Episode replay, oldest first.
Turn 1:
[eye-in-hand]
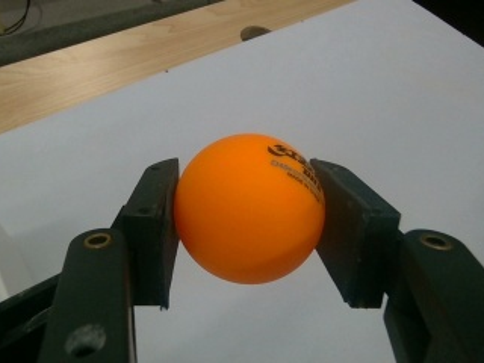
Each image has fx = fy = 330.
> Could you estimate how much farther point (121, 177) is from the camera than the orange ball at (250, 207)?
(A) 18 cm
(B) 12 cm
A
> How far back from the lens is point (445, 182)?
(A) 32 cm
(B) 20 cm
A
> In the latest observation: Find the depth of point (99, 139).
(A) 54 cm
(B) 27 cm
B
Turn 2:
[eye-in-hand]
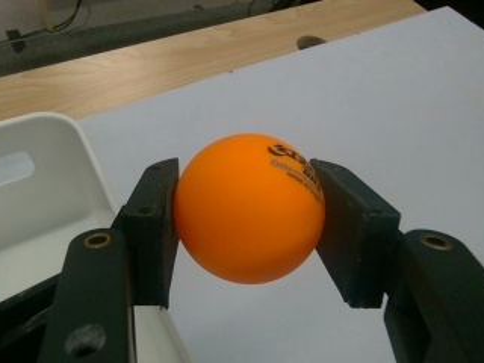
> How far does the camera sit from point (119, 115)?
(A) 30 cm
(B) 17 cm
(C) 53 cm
A
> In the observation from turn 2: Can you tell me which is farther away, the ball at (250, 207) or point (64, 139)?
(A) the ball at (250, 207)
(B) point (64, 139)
B
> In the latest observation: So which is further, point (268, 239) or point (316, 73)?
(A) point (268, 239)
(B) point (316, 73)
B
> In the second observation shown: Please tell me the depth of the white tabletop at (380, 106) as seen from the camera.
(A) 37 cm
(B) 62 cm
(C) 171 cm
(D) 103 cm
A
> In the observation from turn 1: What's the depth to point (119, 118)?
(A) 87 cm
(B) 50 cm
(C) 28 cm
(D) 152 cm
C
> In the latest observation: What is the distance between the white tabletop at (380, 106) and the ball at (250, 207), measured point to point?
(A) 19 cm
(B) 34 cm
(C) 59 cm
B
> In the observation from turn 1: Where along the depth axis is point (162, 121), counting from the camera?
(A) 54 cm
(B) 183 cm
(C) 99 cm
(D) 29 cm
D
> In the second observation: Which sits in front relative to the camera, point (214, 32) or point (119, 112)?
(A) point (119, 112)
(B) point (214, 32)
A
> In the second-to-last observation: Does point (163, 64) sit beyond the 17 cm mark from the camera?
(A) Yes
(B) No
A
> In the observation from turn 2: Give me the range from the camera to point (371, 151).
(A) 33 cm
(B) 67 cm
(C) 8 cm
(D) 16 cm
A
